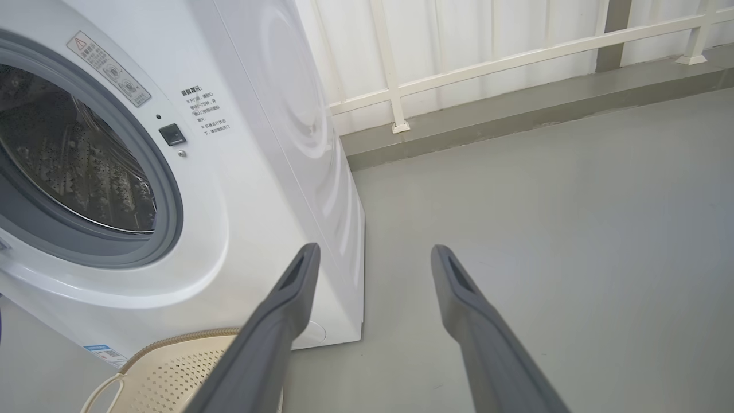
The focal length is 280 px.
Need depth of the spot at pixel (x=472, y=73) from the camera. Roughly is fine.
104 cm
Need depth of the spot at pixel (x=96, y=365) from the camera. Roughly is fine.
68 cm
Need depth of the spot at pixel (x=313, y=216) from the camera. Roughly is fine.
42 cm
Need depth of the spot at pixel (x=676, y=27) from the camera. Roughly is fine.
88 cm
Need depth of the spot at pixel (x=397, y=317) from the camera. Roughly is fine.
57 cm
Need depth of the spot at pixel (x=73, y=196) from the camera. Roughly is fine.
48 cm
